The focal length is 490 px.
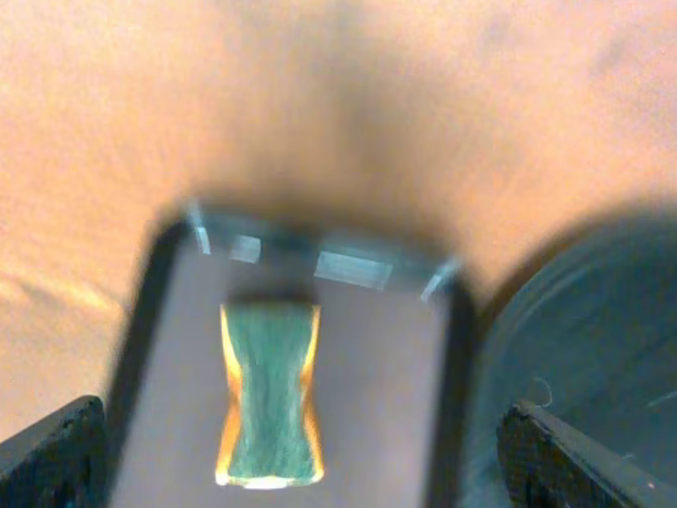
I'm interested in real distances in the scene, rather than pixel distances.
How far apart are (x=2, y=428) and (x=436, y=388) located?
0.25 meters

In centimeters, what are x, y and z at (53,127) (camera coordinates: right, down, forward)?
(-18.8, -8.4, 30.9)

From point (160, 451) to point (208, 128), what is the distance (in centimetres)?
20.3

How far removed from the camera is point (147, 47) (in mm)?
332

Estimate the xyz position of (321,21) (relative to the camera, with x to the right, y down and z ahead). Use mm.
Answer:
(-13, -170, 356)

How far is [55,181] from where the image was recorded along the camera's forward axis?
30.0cm

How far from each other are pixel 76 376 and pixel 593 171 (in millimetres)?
365

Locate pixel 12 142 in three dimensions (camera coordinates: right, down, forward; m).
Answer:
(-0.212, -0.073, 0.303)

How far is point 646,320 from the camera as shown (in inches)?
12.78

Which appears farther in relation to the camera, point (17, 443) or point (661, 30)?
point (661, 30)

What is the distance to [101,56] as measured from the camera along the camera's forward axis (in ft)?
1.07

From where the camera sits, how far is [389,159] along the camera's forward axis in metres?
0.34

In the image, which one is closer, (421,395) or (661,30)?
(421,395)

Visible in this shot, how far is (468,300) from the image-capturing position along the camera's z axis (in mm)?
314

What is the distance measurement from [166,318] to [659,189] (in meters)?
0.35

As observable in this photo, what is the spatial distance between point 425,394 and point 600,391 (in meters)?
0.11

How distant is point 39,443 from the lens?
0.07 metres

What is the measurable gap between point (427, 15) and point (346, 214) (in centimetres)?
17.2

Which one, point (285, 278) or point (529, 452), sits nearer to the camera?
point (529, 452)

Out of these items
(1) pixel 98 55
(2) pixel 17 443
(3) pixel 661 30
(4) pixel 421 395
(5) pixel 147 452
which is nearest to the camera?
(2) pixel 17 443

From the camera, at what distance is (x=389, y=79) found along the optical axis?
35.2cm

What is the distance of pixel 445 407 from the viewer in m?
0.29

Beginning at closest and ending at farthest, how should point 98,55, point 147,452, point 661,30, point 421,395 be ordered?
1. point 147,452
2. point 421,395
3. point 98,55
4. point 661,30
